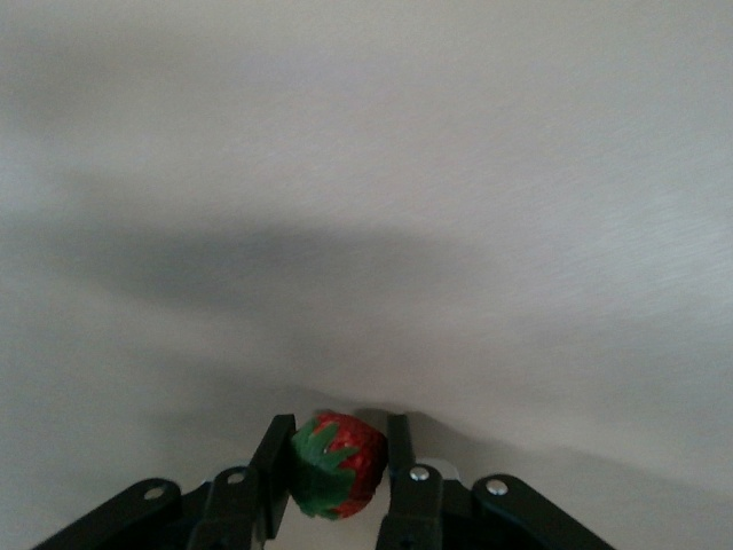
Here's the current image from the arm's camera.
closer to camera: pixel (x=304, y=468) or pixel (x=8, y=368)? Pixel (x=304, y=468)
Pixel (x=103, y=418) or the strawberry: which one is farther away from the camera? Pixel (x=103, y=418)
